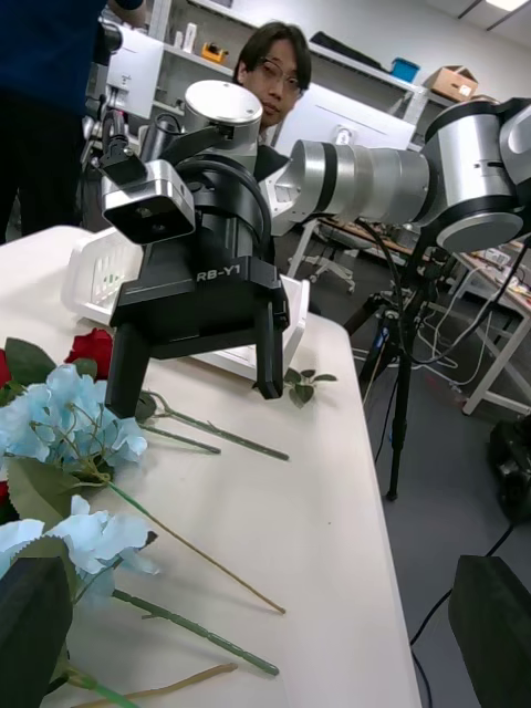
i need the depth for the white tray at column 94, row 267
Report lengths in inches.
About 27.3 inches
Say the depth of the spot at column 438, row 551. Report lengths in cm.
About 163.5 centimetres
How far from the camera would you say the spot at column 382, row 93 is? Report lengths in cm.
About 460.4 centimetres
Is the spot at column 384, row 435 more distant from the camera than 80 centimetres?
Yes
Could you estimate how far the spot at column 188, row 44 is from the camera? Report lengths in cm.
About 468.1 centimetres
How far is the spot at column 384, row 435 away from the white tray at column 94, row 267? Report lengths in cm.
About 165.4 centimetres
